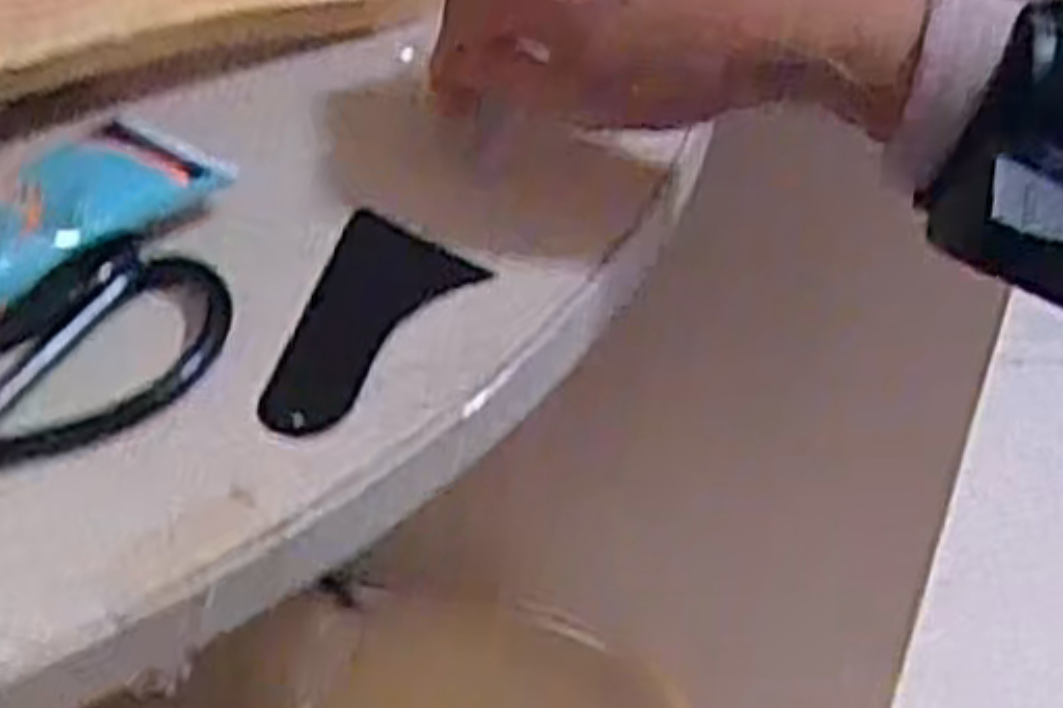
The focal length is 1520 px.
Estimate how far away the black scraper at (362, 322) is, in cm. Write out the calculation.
Opposite edges: (402, 226), (295, 439)
True span ~ 7.2 cm
Span in the image = sqrt((402 - 295)**2 + (439 - 226)**2) = 238 px
Depth = focal length * true span / span in the image = 1520 * 7.2 / 238 = 46.0 cm
